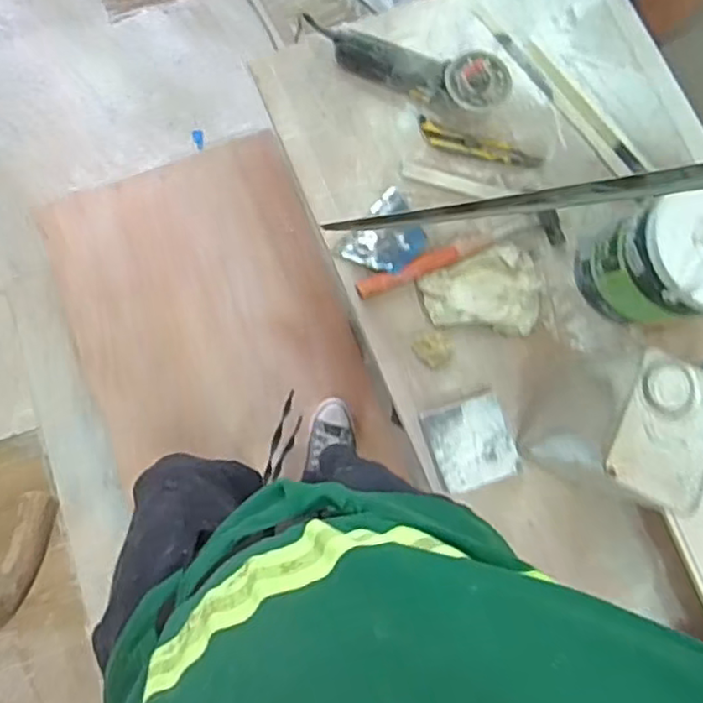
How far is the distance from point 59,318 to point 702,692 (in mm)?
1437

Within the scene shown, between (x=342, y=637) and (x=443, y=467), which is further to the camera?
(x=443, y=467)

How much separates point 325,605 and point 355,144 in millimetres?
768

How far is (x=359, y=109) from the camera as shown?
0.97 m

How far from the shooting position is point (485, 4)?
1012 millimetres

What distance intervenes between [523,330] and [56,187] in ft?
3.71

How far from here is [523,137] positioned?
1.02 m

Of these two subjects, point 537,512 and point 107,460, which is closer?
point 537,512

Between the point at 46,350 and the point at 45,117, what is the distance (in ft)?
1.93

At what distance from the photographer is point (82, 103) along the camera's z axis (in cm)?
146.6

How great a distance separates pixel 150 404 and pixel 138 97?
779 millimetres

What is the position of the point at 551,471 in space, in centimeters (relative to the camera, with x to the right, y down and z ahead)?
(27.5, 15.5, 99.0)

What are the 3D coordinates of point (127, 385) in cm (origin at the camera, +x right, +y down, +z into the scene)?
(-51.6, 6.4, 141.9)

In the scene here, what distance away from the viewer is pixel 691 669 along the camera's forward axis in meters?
0.30

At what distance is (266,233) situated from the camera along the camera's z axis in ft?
4.84

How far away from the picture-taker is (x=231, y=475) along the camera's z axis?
922 mm

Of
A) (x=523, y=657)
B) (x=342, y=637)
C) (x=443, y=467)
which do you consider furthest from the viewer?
(x=443, y=467)

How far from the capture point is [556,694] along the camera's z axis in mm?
275

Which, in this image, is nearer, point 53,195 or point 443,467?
point 443,467

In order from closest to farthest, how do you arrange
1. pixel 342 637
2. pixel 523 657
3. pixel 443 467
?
1. pixel 523 657
2. pixel 342 637
3. pixel 443 467

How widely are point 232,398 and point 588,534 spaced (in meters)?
0.78

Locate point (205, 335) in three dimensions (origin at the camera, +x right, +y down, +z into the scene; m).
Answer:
(-0.345, -0.049, 1.443)

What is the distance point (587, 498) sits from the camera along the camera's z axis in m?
1.01
